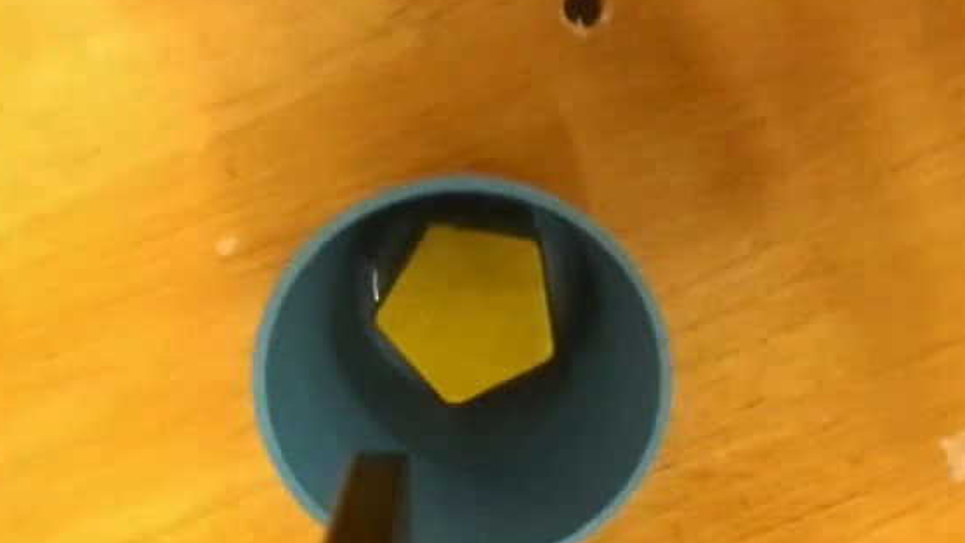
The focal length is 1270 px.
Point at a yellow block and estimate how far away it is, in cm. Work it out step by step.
Position in the image: (464, 313)
Edges: (409, 365), (539, 247)
Size in the image = sqrt((539 - 409)**2 + (365 - 247)**2) = 176 px
Physical size ~ 4.4 cm
Distance from the camera = focal length * physical size / size in the image = 1270 * 4.4 / 176 = 31.8 cm
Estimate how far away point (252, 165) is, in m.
0.318
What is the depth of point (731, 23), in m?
0.306
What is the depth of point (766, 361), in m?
0.324
